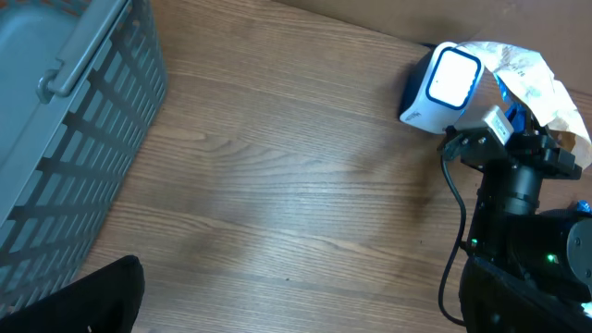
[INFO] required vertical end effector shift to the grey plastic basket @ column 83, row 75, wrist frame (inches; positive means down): -1.6
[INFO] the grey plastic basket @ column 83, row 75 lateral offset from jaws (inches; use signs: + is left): +5.4
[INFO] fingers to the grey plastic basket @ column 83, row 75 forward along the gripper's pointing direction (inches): 5.0
